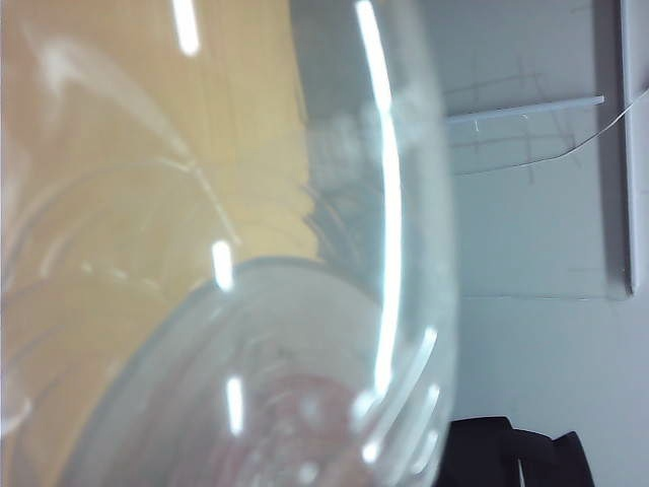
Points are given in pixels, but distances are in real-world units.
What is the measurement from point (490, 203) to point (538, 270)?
0.28 metres

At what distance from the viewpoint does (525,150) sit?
151.7 cm

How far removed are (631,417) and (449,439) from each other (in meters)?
0.80

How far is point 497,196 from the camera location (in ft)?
5.08

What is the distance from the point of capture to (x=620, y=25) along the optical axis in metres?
1.41

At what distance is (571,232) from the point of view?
153.7 cm

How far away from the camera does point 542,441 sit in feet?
3.96

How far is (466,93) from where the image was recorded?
4.935 ft

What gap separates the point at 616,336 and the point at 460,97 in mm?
960

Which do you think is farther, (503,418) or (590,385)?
(590,385)

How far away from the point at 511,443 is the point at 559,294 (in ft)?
1.94

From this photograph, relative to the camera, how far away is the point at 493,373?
1.64 meters

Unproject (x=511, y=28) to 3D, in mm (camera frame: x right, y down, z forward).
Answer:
(568, -667, 1452)

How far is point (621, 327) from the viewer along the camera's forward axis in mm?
1563

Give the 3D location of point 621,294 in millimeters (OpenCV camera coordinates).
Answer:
(970, 176, 1546)

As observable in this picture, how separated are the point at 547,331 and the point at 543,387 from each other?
20.7 centimetres

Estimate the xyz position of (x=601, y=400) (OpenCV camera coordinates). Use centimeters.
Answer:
(95.0, 55.3, 162.0)

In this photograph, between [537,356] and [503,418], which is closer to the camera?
[503,418]

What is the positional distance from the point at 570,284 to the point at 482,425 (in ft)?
1.95

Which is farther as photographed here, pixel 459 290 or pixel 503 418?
pixel 459 290

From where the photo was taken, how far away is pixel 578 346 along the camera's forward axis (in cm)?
159.4
